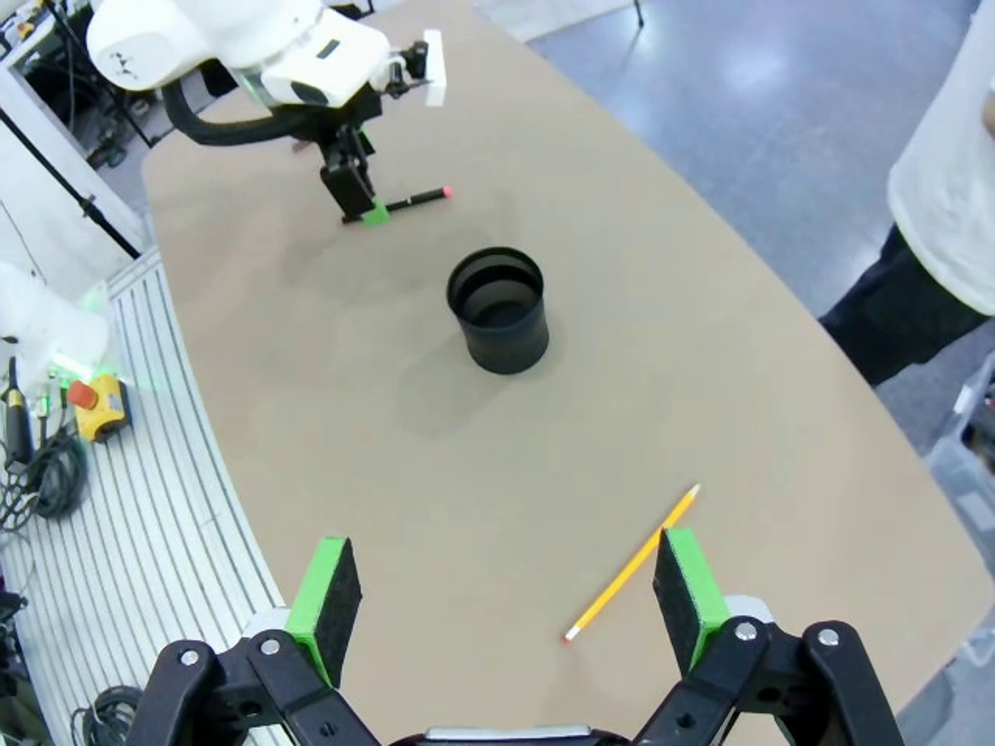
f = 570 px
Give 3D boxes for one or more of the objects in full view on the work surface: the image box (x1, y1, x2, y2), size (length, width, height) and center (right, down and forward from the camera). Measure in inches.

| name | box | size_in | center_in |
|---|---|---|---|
| black cup | [446, 247, 549, 375] | [3.4, 3.3, 3.7] | [0.1, -2.1, 20.4] |

